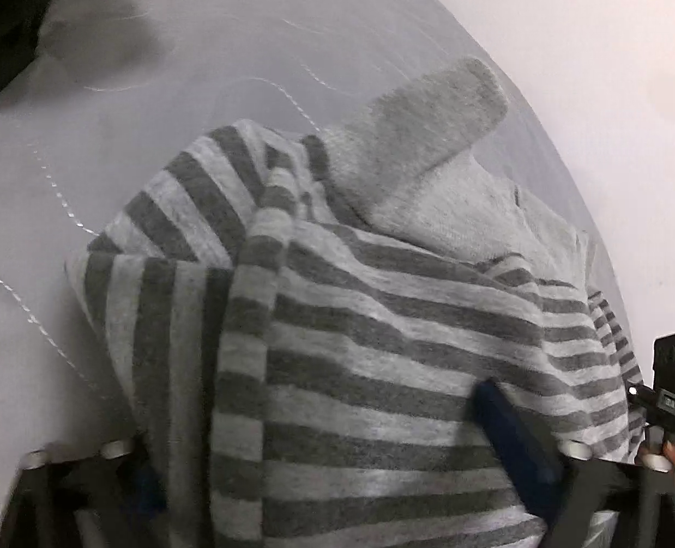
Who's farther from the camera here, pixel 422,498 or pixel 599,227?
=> Pixel 599,227.
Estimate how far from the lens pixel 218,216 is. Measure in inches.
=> 4.0 inches.
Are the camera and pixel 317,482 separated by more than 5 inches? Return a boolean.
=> False
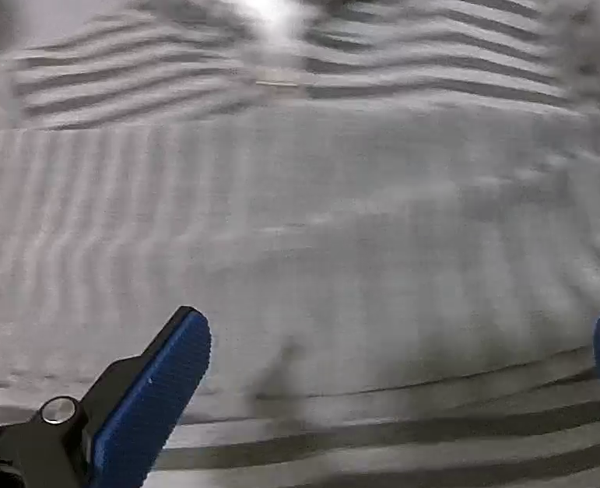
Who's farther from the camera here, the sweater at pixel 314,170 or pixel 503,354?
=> The sweater at pixel 314,170.
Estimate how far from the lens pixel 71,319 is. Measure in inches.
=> 7.9 inches.
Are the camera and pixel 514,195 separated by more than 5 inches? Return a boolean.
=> True
